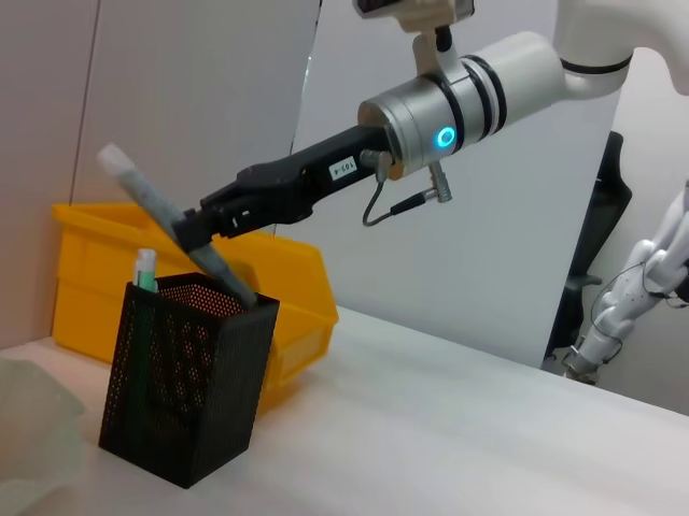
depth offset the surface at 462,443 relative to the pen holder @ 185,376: 6.2 inches.
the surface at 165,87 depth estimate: 24.9 inches.
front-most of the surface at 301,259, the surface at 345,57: The surface at 301,259.
